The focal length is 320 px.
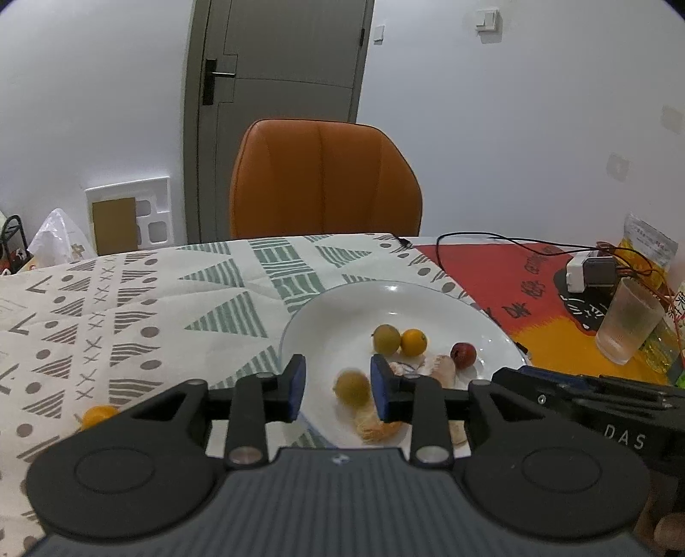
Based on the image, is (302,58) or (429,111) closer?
(429,111)

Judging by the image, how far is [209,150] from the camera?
1.347 meters

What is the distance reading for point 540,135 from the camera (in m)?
0.681

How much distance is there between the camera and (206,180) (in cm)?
141.9

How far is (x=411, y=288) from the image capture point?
318 mm

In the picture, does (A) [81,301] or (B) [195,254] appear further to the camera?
(B) [195,254]

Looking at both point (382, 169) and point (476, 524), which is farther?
point (382, 169)

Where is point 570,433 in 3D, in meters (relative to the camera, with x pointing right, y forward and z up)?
(0.056, 0.056, -0.036)

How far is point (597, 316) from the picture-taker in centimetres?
41.1

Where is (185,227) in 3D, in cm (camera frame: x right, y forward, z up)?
(-79.6, 148.3, 30.4)

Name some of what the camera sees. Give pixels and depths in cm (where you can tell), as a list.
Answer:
- frosted plastic cup (627, 326)
- orange chair (326, 180): 72.1 cm
- patterned tablecloth (128, 300): 28.8 cm
- white plate (343, 309): 29.3 cm
- greenish-yellow round fruit (385, 339): 26.9 cm
- dark red fruit (463, 354): 26.4 cm

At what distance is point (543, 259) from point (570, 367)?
347 mm

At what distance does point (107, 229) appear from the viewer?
1.250 m

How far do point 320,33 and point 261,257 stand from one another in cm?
146.8

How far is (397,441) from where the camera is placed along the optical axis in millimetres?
204

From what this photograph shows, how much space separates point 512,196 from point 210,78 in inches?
53.28

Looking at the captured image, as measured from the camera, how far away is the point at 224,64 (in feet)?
3.747

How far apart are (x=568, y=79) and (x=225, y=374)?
0.972m
